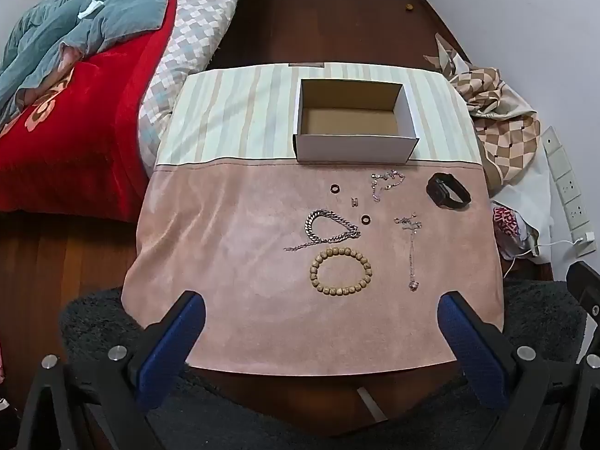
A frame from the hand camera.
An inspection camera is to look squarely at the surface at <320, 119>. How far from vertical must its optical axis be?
Approximately 1°
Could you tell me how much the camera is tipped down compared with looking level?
Approximately 71°
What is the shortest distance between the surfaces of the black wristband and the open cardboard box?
Approximately 46 millimetres
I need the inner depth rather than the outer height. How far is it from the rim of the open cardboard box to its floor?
Approximately 66 millimetres
